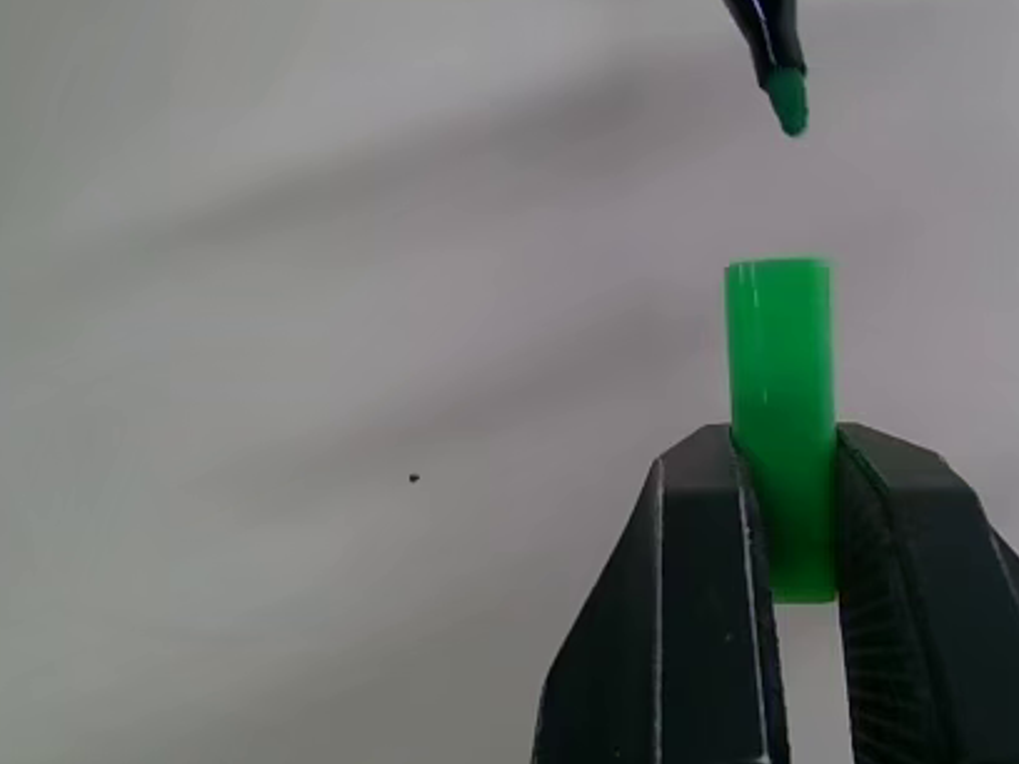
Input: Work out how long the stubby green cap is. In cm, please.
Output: 3.3 cm
